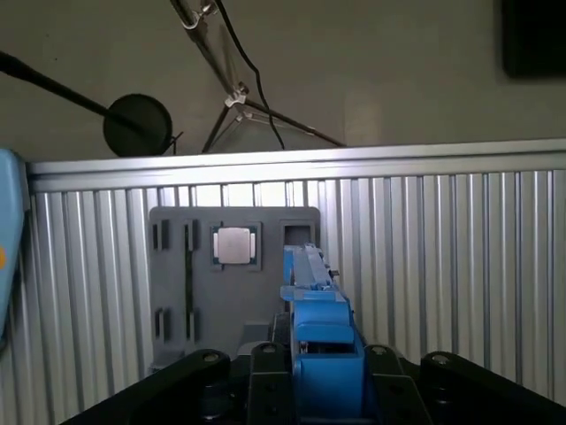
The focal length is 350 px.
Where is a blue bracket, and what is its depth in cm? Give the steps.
Location: (327, 345)
Edge pixels: (291, 336), (355, 327)
Span in the image = sqrt((355 - 291)^2 + (336 - 327)^2) = 65 px
Physical span: about 2.2 cm
Distance = focal length * physical span / span in the image = 350 * 2.2 / 65 = 11.8 cm
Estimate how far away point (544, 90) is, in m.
1.237
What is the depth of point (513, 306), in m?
0.431
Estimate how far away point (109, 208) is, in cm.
43.1
